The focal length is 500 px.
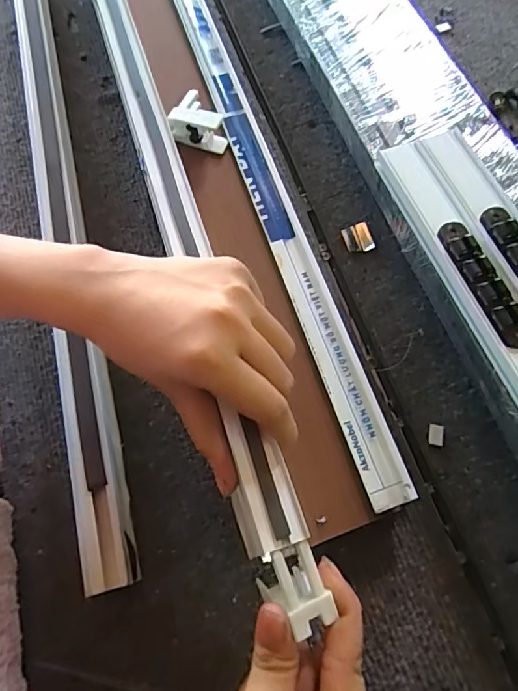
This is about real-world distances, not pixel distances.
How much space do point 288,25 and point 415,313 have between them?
0.279 meters

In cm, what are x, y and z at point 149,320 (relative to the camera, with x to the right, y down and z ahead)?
(-5.0, -1.2, 22.8)

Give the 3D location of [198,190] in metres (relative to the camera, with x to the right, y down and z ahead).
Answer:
(-0.047, -0.120, 0.374)

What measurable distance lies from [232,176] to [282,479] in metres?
0.231

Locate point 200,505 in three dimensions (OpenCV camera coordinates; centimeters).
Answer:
(-3.6, 9.6, 31.6)

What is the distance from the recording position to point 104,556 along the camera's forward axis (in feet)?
0.994

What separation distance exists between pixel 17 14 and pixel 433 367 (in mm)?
522

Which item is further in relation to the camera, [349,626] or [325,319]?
[325,319]

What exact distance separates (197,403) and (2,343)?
0.647 feet

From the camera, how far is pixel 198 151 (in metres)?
0.378

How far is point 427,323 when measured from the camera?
34.3cm

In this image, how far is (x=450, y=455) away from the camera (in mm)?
316

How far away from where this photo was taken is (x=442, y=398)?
327 mm

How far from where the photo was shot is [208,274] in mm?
241

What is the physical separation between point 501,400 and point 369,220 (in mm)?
167

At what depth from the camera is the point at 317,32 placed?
382 millimetres

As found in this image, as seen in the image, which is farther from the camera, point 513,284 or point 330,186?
point 330,186

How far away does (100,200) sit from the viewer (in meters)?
0.397

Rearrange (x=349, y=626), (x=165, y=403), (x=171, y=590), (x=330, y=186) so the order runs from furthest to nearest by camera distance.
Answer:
(x=330, y=186), (x=165, y=403), (x=171, y=590), (x=349, y=626)

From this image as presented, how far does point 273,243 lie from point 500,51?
298mm

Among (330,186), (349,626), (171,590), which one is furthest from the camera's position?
(330,186)

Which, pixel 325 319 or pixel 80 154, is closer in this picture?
pixel 325 319

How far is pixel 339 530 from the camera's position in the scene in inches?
11.23
